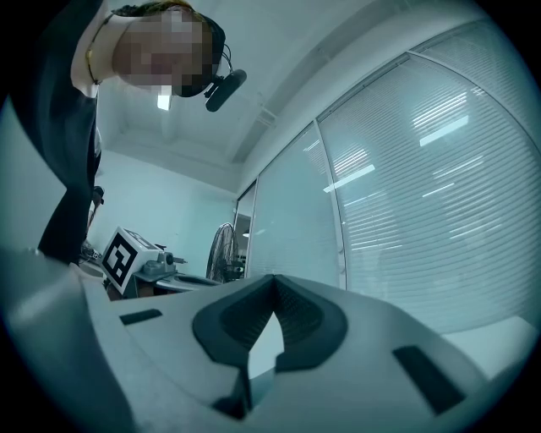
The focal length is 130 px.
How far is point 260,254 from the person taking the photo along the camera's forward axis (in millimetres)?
1199

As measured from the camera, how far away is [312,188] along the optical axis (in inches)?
33.99

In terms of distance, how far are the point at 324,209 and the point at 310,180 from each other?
0.894ft

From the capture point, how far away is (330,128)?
0.84 metres

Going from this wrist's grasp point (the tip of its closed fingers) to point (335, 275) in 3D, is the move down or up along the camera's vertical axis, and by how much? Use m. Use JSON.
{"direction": "down", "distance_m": 0.251}

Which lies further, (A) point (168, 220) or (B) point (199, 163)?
(B) point (199, 163)

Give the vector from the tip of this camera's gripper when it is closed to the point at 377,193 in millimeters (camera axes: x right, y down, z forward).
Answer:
(491, -147, 378)

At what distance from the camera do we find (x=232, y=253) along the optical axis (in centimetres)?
99.4

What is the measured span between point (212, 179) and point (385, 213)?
257.8cm

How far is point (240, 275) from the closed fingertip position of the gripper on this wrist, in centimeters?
103.1

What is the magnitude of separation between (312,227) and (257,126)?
86.66 inches

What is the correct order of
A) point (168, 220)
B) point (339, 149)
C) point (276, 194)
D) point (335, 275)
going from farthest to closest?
point (168, 220) → point (276, 194) → point (339, 149) → point (335, 275)

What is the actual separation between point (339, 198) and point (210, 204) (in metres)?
2.08

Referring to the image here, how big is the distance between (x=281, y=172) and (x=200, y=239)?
1.60 meters

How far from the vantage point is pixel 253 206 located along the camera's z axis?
1.62m

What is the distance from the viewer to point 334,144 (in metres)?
0.78

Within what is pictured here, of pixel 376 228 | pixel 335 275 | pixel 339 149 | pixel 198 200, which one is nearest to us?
pixel 376 228

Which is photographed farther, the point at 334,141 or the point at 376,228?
the point at 334,141

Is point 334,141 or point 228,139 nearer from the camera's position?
point 334,141

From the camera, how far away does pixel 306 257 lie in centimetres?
75.1

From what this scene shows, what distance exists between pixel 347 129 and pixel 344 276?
0.90 meters

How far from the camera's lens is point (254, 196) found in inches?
66.54

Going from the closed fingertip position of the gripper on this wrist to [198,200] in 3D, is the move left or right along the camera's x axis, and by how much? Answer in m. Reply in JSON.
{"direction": "left", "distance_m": 1.278}

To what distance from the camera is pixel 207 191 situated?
218.0 centimetres

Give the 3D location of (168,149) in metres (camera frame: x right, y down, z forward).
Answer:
(-2.063, -1.289, 1.975)

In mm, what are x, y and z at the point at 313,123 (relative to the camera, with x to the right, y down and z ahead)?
(389, -849, 1030)

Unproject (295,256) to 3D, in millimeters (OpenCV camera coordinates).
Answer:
(158, 290, 829)
